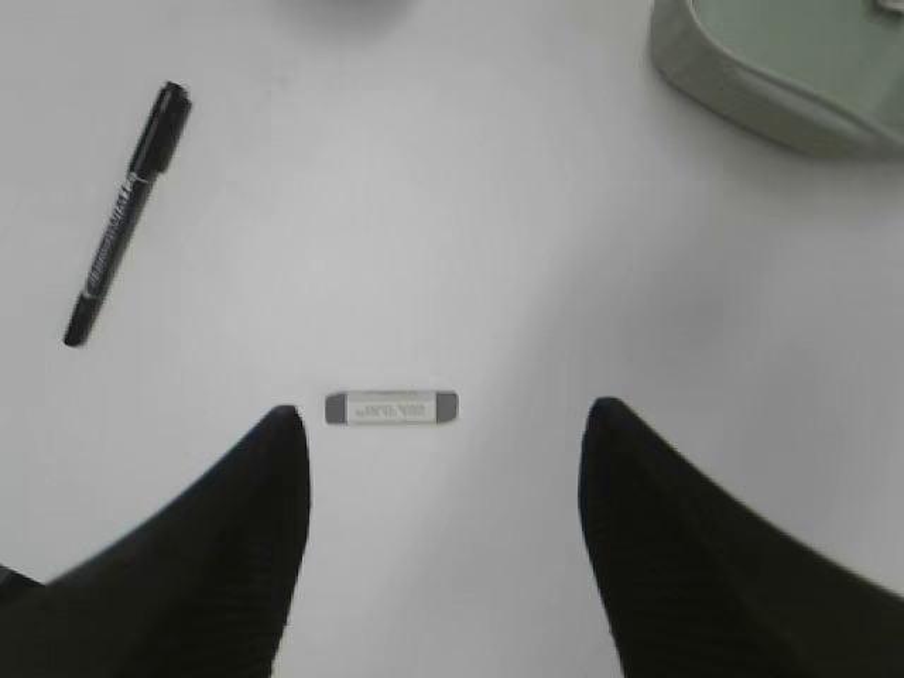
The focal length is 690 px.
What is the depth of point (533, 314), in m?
0.347
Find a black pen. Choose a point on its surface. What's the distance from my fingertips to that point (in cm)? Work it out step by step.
Where the fingertips would meet: pixel (448, 458), depth ≈ 12.1 cm
Black pen: pixel (171, 109), depth ≈ 33.1 cm
Ahead = object depth − fingertip depth = 33.1 − 12.1 = 21.0 cm
Right of the fingertips ≈ -13.3 cm
Down from the fingertips ≈ -12.2 cm
Straight-line distance = √(ahead² + right² + down²) = √(21.0² + (-13.3)² + (-12.2)²) = 27.7 cm
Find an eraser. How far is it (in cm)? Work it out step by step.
Pixel: (356, 408)
Edges: (325, 408), (458, 408)
Span in the image = 458 − 325 = 133 px
Actual span ≈ 6.6 cm
Distance = focal length × actual span / span in the image = 690 × 6.6 / 133 = 34.2 cm
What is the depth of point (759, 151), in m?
0.341
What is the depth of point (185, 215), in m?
0.343
